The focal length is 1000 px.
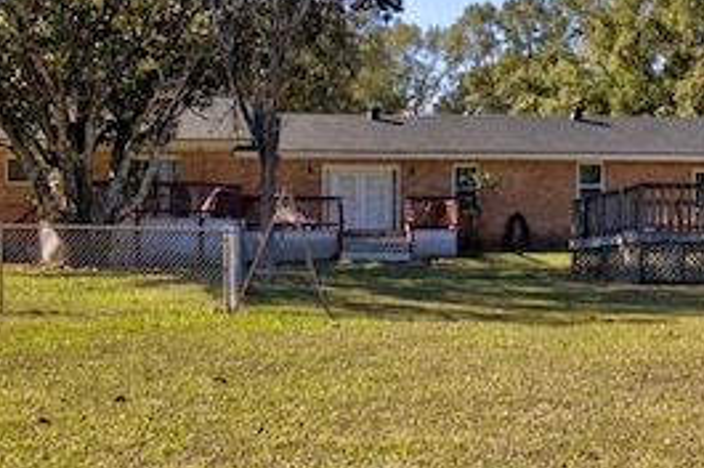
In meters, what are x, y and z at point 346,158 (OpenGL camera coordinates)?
(-0.16, 1.98, -26.49)

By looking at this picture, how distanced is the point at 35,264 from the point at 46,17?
5854 mm

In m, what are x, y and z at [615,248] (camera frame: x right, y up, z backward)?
(4.84, -0.29, -18.61)

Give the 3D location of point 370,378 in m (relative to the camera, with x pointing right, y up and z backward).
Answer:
(0.14, -1.14, -7.79)

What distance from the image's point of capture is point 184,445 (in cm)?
560

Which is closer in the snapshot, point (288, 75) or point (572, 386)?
point (572, 386)

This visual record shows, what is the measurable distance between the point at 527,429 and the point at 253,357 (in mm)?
3314

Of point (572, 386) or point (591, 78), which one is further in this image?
point (591, 78)

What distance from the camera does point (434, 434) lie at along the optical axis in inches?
234

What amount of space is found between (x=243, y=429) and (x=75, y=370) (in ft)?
8.28

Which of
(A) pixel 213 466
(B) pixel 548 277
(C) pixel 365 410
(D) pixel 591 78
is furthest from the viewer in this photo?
(D) pixel 591 78

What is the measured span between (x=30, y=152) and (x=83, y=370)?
13.3 meters

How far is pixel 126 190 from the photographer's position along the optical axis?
69.9ft

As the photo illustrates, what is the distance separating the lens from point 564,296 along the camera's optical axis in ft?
48.5

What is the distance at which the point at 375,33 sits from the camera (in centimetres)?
5461

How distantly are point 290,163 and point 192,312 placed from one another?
1470 centimetres

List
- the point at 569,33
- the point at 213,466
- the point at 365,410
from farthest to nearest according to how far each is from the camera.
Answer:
the point at 569,33
the point at 365,410
the point at 213,466

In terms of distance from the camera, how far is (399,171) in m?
27.1

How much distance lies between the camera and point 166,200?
22.8 metres

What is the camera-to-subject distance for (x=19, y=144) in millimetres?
20079

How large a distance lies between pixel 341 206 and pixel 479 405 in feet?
59.2

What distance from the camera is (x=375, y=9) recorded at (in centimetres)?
2178
